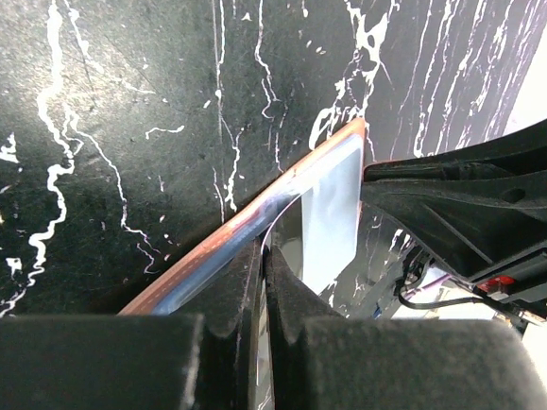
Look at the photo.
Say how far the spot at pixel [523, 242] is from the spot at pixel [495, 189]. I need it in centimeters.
3
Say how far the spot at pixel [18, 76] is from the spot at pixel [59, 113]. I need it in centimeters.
1
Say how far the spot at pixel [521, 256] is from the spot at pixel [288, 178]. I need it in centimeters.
12
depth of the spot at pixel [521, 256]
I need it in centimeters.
18
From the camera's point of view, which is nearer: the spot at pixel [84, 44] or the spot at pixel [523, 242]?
spot at pixel [84, 44]
